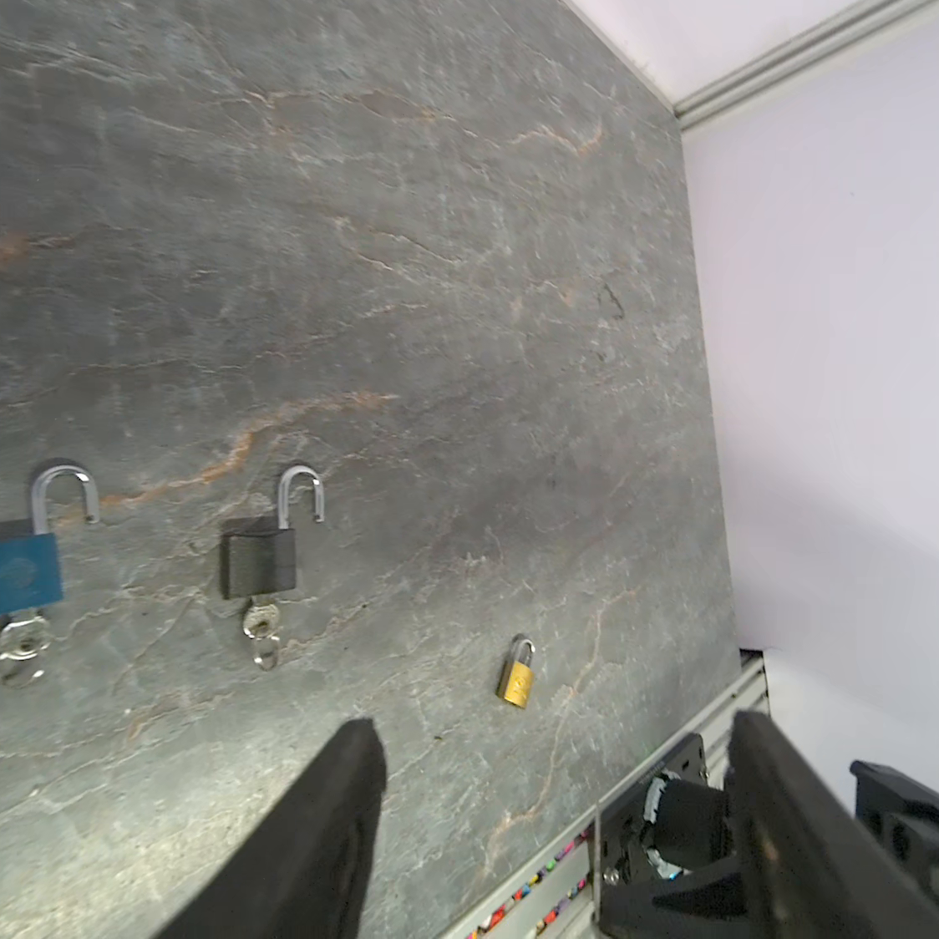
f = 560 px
If the camera were focused on the blue padlock at column 14, row 574, would switching to the brass-yellow padlock at column 517, row 681 mean focusing farther away?
A: no
B: yes
B

To look directly at the blue padlock at column 14, row 574, should a person facing the camera head-on turn left or right?
A: right
B: left
A

Left or right: which direction should I push the blue padlock at column 14, row 574 to close its gap with the photo's centre line?
A: left
B: right
B

Fill the blank with right or left so the sentence is incorrect for the camera view: 'The gripper is not to the ___ of the black padlock at column 258, row 564.'
A: right
B: left
A

Viewing this image upside down (turned, not mirrored), which side of the black padlock at column 258, row 564 is the brass-yellow padlock at column 517, row 681 on, left or right?
A: right
B: left
B

With depth measured from the camera, does `depth(the brass-yellow padlock at column 517, row 681) < depth(the black padlock at column 258, row 564)` hold?
A: no
B: yes
A

